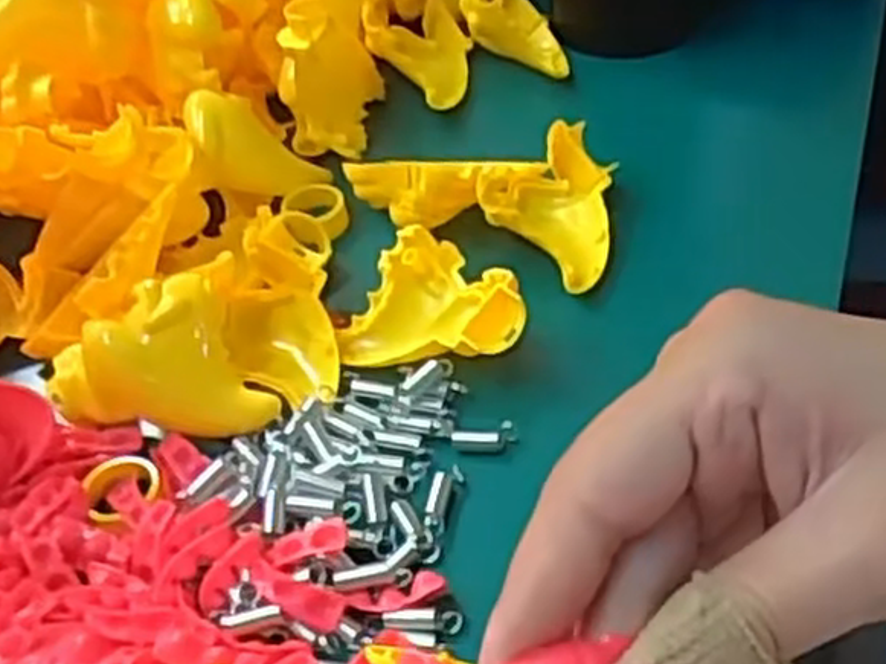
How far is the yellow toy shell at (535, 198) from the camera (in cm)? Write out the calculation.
Endpoints: (570, 122), (570, 293)
True span ~ 6.7 cm
Span in the image = 293 - 122 = 171 px
Focal length ~ 1110 px
Depth = focal length * true span / span in the image = 1110 * 6.7 / 171 = 43.5 cm
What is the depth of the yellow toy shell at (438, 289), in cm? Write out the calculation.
Endpoints: (339, 332), (523, 332)
True span ~ 6.5 cm
Span in the image = 523 - 339 = 184 px
Depth = focal length * true span / span in the image = 1110 * 6.5 / 184 = 39.2 cm
